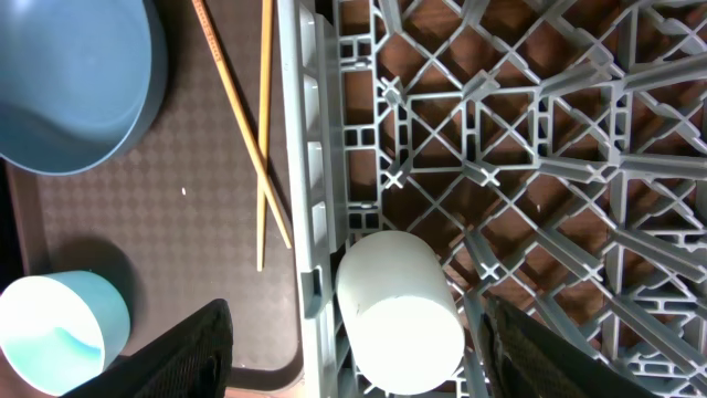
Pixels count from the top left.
- pixel (333, 198) distance from viewpoint: 25 centimetres
- camera depth of pixel (649, 116): 25 centimetres
- pixel (81, 185) distance from viewpoint: 35 centimetres
- pixel (389, 20) compared to pixel (221, 255), nearer: pixel (389, 20)
- pixel (579, 226) z-depth: 27 centimetres
- pixel (649, 116) → pixel (333, 198) length: 23 centimetres
- depth to pixel (111, 170): 34 centimetres
